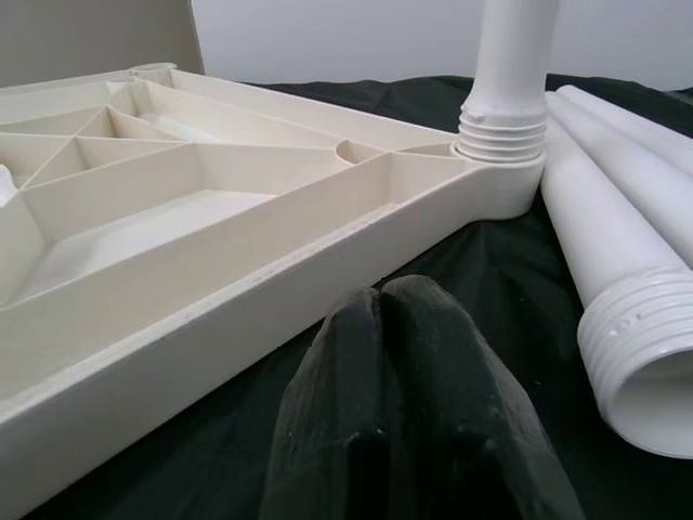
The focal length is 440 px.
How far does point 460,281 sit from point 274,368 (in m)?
0.079

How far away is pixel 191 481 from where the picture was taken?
104mm

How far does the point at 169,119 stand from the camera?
0.371 meters

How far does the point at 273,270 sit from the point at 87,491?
2.83 inches

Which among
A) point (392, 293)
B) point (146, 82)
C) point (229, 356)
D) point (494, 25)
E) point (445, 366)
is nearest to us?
point (445, 366)

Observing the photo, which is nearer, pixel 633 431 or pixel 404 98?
pixel 633 431

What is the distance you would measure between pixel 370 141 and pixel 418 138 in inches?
1.17

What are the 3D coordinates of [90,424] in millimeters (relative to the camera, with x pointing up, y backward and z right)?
(-41, -105, -61)

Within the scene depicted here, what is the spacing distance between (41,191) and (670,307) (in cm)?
23.5

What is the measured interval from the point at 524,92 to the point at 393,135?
2.90 inches

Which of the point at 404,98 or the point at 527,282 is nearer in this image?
the point at 527,282

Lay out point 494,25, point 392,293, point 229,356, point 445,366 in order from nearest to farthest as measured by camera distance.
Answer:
point 445,366
point 392,293
point 229,356
point 494,25

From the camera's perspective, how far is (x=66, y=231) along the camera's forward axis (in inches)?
8.28

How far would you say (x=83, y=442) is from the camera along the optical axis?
0.106 m

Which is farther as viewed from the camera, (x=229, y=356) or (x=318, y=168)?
(x=318, y=168)

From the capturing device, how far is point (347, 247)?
0.480ft

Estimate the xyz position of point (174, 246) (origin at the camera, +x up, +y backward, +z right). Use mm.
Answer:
(2, -149, -58)

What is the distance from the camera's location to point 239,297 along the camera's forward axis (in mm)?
120

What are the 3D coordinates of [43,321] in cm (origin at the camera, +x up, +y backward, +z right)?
(-1.9, -12.3, -8.5)

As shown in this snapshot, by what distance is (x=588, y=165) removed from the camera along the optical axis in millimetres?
194

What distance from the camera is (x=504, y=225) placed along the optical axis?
20.7 cm

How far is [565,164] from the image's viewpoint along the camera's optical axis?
0.199 m
